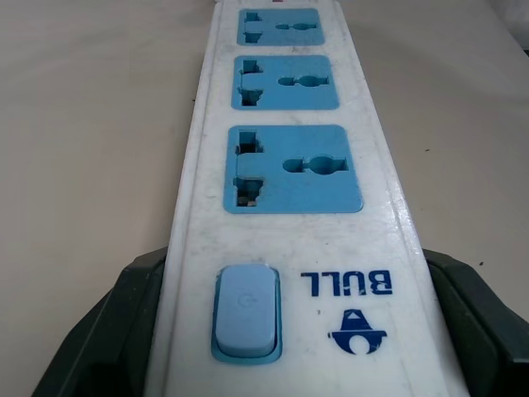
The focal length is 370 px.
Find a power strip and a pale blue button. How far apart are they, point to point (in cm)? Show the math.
Power strip: at (301, 329), depth: about 6.8 cm
Pale blue button: at (246, 299), depth: about 6.9 cm
Gap across the image: about 1.1 cm
Depth gap = 6.9 - 6.8 = 0.1 cm
Distance = sqrt(gap across the image^2 + depth gap^2) = sqrt(1.1^2 + 0.1^2) = 1.1 cm
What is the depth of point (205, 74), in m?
0.124
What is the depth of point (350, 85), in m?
0.117
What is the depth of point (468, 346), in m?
0.064
